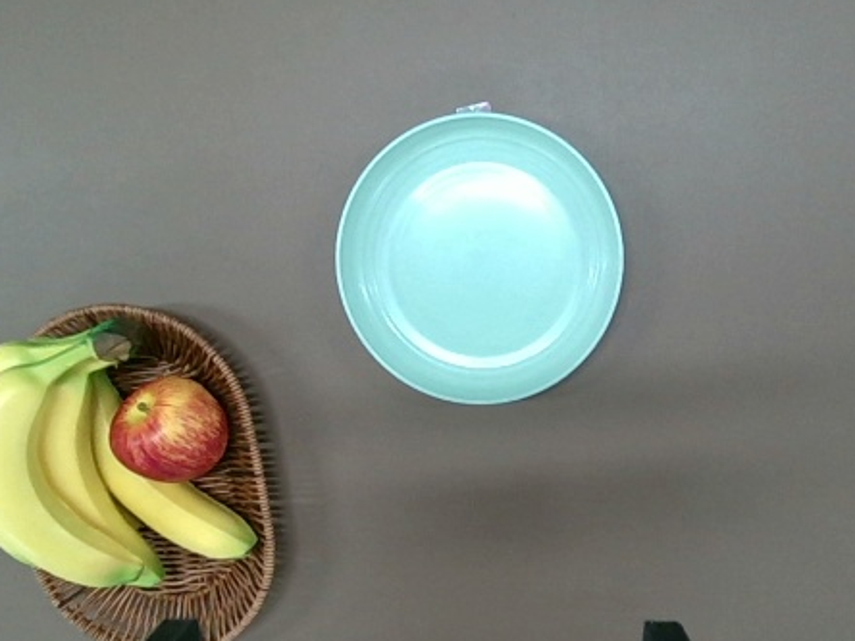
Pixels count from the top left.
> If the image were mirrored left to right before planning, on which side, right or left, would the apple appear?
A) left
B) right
B)
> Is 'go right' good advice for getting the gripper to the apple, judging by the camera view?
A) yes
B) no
B)
